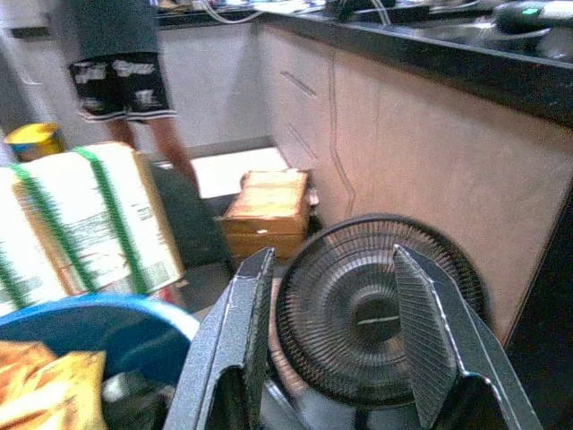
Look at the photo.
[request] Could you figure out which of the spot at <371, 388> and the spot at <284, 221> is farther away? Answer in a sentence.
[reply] That's the spot at <284, 221>.
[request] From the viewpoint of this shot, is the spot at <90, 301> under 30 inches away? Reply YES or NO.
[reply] YES
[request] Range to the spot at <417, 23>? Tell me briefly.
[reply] Estimated at 38.0 inches.
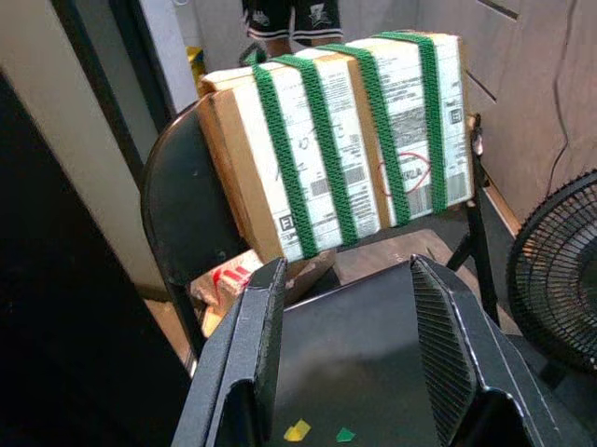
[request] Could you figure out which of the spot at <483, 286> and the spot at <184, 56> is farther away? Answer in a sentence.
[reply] That's the spot at <184, 56>.
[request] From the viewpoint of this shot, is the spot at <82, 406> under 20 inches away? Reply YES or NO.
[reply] YES
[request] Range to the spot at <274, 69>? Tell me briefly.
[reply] Estimated at 12.4 inches.
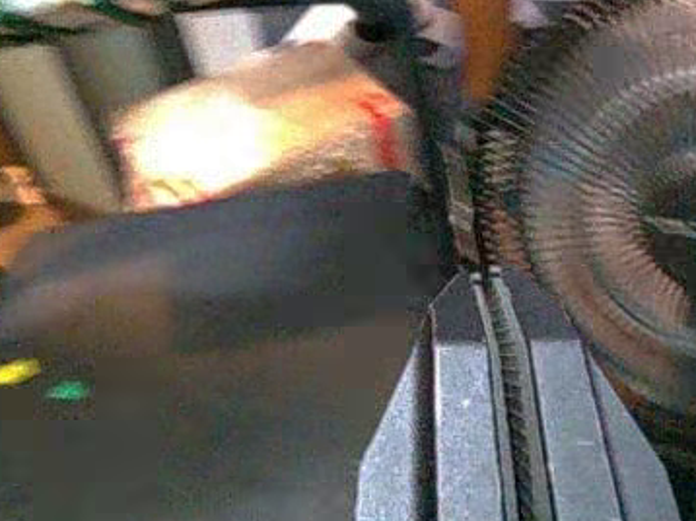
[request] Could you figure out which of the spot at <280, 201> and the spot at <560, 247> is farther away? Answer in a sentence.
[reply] That's the spot at <280, 201>.
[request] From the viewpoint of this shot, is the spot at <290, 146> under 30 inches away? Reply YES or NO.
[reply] NO
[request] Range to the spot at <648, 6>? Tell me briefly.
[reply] Estimated at 18.1 inches.
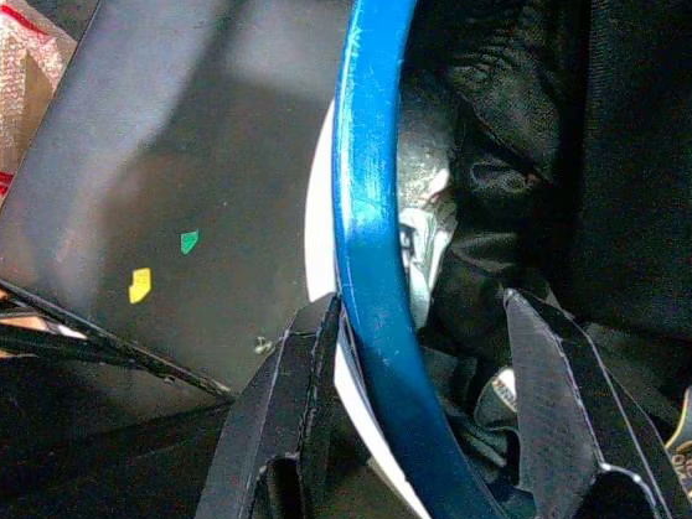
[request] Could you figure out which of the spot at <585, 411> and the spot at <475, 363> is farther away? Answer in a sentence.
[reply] That's the spot at <475, 363>.
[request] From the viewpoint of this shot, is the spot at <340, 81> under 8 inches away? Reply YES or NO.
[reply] YES
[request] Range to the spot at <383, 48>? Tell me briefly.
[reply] Estimated at 4.6 inches.
